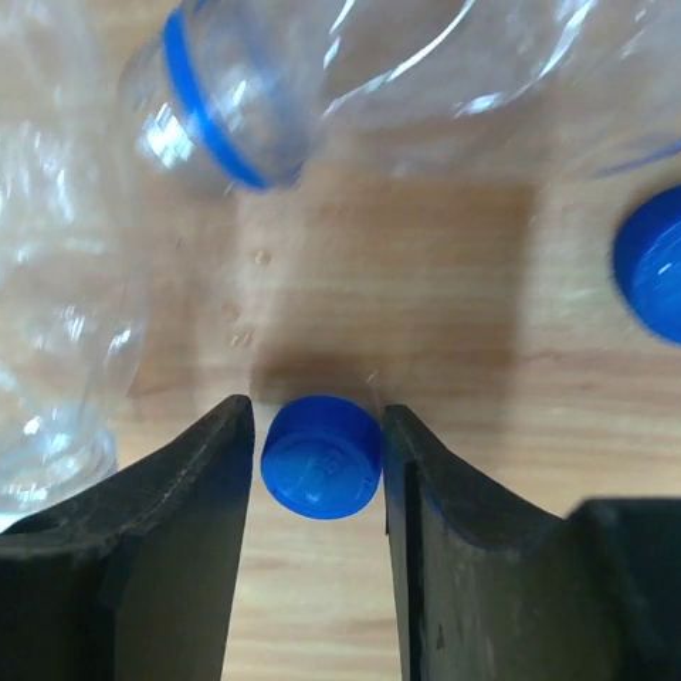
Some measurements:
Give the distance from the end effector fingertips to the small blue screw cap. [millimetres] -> Approx. 13 millimeters.
